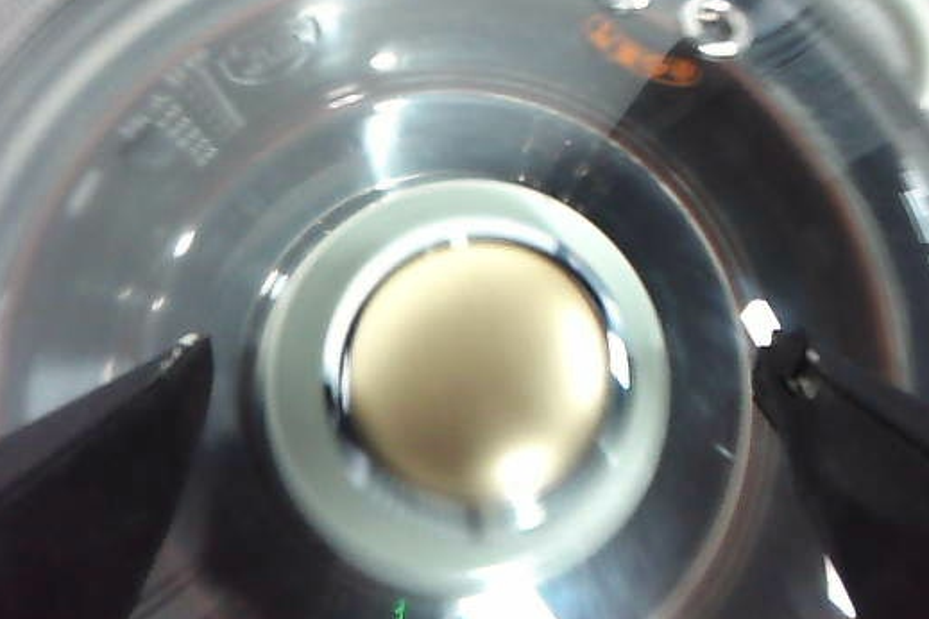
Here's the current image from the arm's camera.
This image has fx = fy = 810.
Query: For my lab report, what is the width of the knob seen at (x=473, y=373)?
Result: Approximately 1.6in.
